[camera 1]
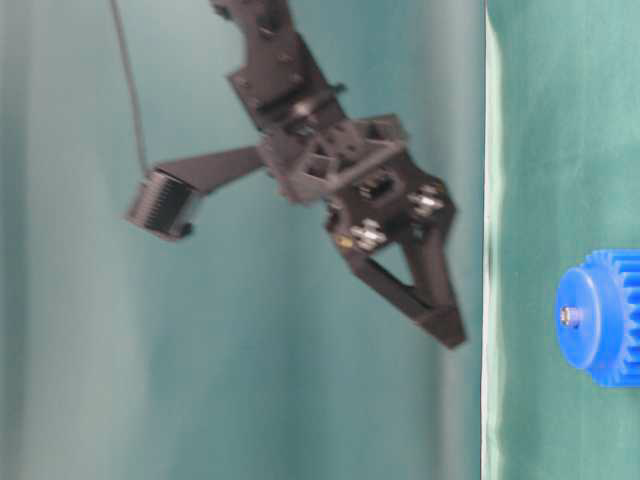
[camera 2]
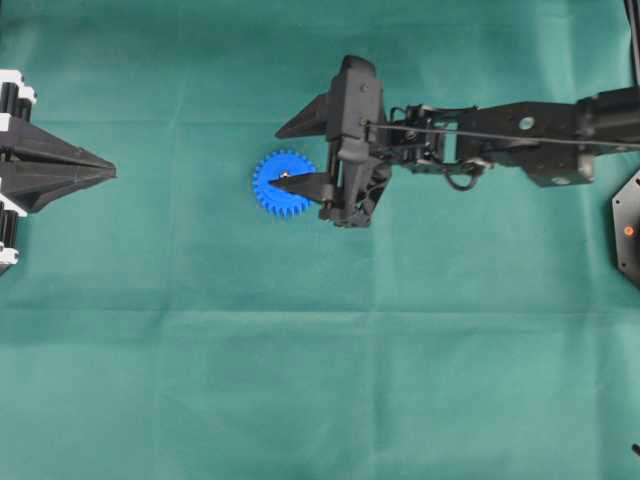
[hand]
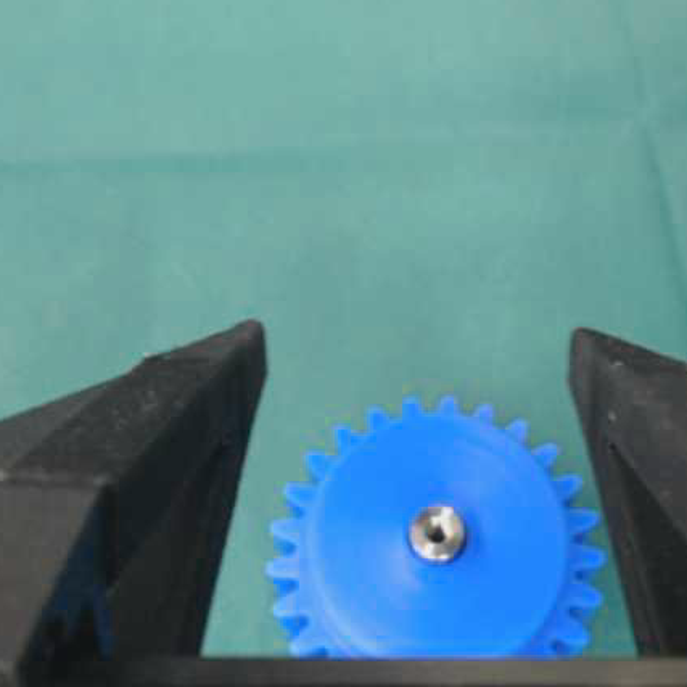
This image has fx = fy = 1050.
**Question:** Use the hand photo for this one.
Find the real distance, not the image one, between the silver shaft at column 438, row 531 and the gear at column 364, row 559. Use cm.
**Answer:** 1.7 cm

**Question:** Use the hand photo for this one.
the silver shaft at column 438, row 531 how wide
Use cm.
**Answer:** 1.2 cm

